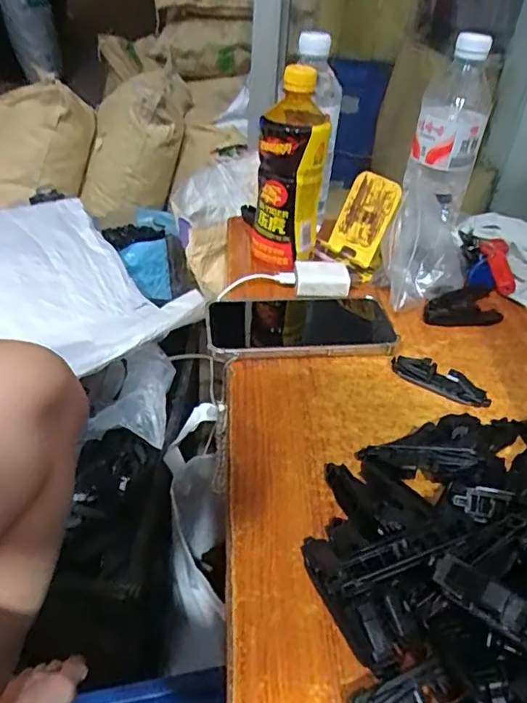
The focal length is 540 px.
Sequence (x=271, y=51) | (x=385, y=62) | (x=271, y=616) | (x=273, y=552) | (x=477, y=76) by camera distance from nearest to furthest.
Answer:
(x=271, y=616)
(x=273, y=552)
(x=477, y=76)
(x=271, y=51)
(x=385, y=62)

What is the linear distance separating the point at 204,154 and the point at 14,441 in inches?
44.76

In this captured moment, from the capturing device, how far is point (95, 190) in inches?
55.62

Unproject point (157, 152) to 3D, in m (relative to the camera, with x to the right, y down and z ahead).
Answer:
(-0.260, -0.485, 1.330)

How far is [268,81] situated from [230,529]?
109.4 centimetres

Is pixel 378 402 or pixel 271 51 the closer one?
pixel 378 402

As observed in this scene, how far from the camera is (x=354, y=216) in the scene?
580mm

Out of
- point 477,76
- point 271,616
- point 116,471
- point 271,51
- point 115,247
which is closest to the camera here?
point 271,616

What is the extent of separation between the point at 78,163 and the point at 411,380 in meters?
1.223

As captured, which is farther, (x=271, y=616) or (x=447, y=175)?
(x=447, y=175)

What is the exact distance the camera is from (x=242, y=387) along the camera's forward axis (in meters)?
0.434

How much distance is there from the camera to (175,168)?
1416 millimetres

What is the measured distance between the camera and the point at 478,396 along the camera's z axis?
1.413 ft

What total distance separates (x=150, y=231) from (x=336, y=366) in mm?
749

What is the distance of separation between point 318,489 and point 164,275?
0.774m

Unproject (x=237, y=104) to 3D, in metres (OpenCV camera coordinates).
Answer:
(-0.062, -0.576, 1.273)

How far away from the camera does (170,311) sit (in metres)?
0.817

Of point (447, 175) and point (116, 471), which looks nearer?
point (447, 175)

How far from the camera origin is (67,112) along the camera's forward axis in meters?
1.264

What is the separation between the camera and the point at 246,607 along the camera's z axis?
29.2 centimetres

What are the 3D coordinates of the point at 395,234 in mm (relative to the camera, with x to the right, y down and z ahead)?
(127, -112, 522)

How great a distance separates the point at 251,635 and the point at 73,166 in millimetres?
1361

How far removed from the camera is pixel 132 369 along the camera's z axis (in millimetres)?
857
